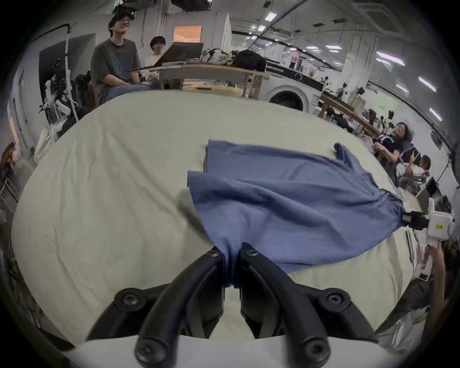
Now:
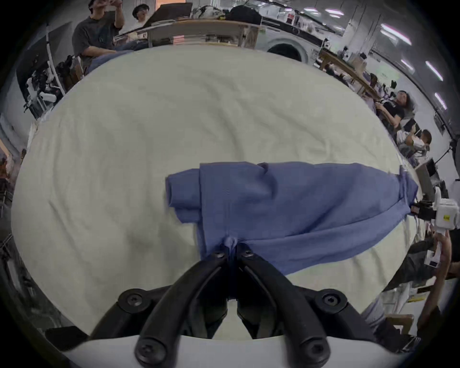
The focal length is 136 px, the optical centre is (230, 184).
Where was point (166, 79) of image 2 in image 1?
[163, 157]
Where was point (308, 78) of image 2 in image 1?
[306, 137]
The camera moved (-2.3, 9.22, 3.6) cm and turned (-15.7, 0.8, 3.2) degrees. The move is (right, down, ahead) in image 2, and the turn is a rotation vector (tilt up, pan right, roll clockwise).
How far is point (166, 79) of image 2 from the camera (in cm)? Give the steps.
Same point in image 1: (163, 157)
Lens distortion: too large to triangulate
Depth ≈ 20.2 cm
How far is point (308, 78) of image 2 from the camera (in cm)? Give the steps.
Same point in image 1: (306, 137)
Lens distortion: too large to triangulate
Depth ≈ 36.6 cm
